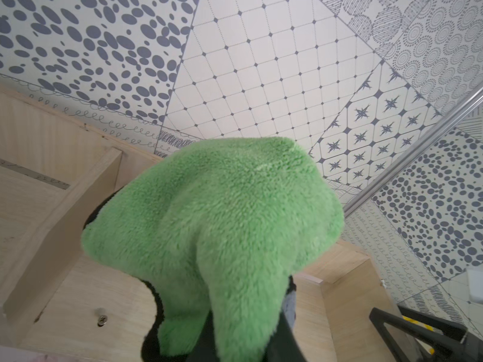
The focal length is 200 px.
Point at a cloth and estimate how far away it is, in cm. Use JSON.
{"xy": [225, 219], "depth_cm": 7.2}
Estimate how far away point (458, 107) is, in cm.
63.1
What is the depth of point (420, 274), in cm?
65.9
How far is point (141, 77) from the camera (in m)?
0.389
